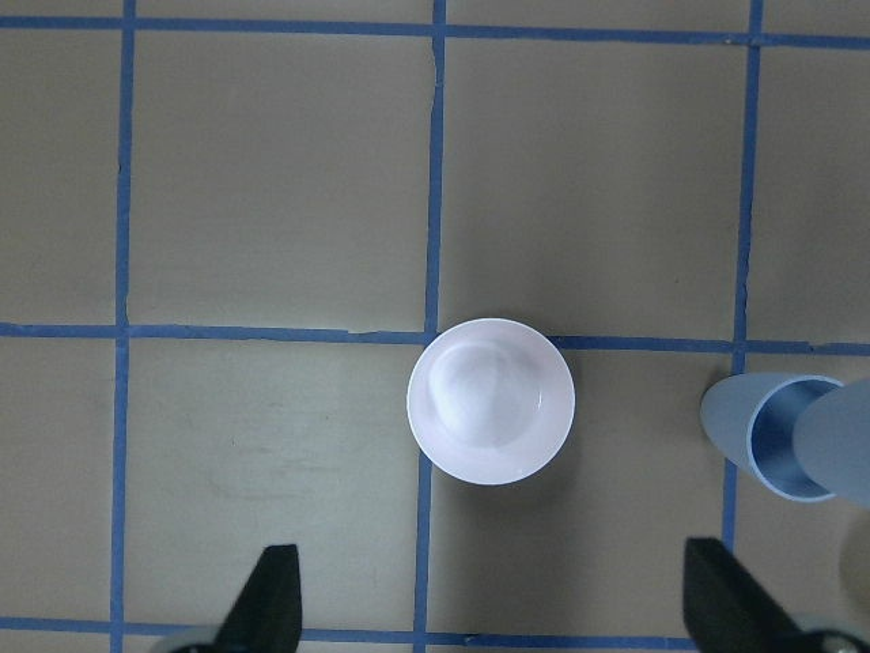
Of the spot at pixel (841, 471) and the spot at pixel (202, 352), the spot at pixel (202, 352) is lower.
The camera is 49 cm above the table.
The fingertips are 33 cm off the table.
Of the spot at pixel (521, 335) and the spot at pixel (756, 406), the spot at pixel (756, 406) is higher.
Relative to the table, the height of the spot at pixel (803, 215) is 0 cm.
